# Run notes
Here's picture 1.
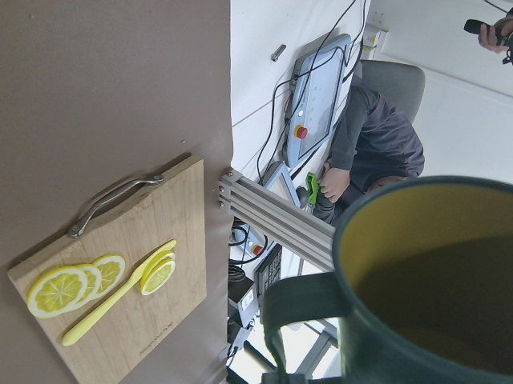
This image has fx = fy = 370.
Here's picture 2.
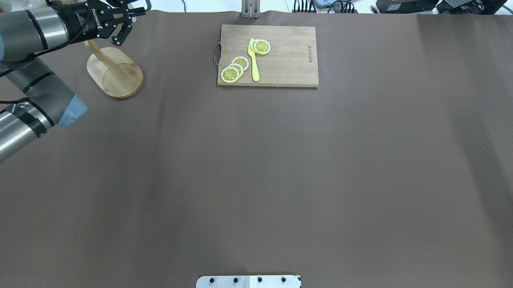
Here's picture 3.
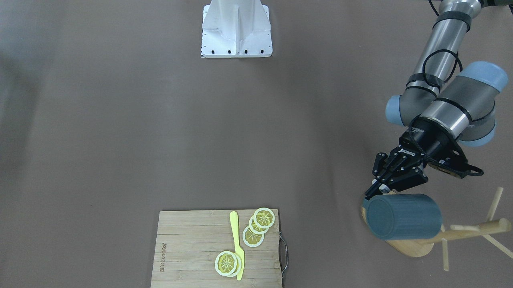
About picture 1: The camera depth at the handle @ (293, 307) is 11.3cm.
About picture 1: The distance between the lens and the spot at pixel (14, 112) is 27.5cm.
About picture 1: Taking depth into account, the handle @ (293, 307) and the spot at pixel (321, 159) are 117.1cm apart.
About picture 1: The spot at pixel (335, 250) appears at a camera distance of 11.6cm.
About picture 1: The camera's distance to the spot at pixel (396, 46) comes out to 224.8cm.
